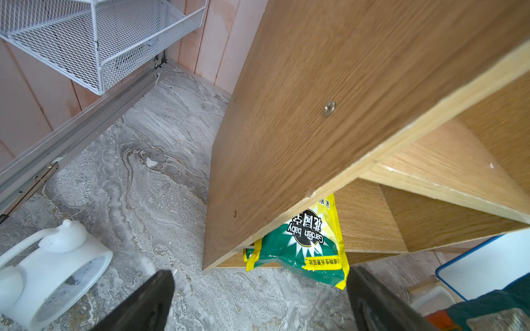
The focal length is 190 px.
(1) how far is the crinkly yellow-green fertilizer bag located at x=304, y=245 in front of gripper along the direction its pointing
Round it.
Solution: Around 8 centimeters
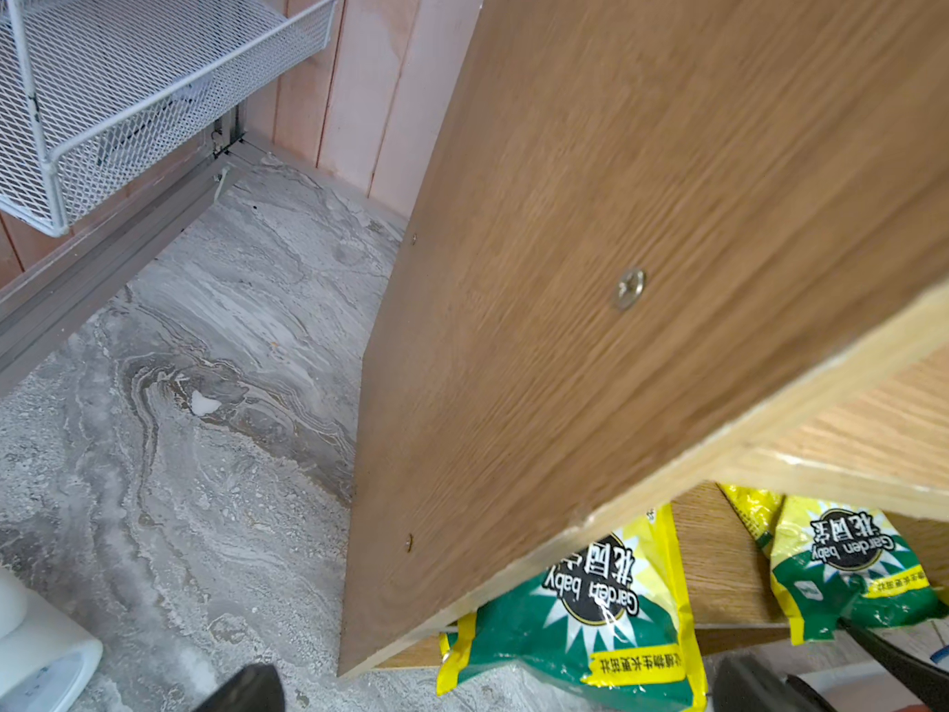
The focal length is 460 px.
(2) how far is the yellow-and-green fertilizer bag located at x=847, y=569 in front of gripper along the direction its pointing
Round it.
Solution: Around 13 centimeters
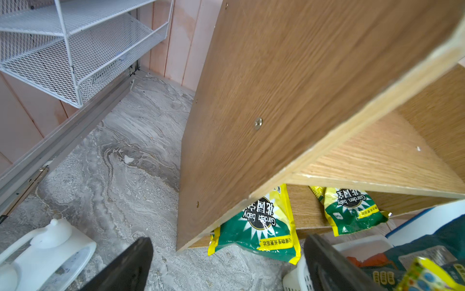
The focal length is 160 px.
(3) how far is the crinkly yellow-green fertilizer bag located at x=260, y=228 in front of gripper along the direction its pointing
Round it.
Solution: Around 7 centimeters
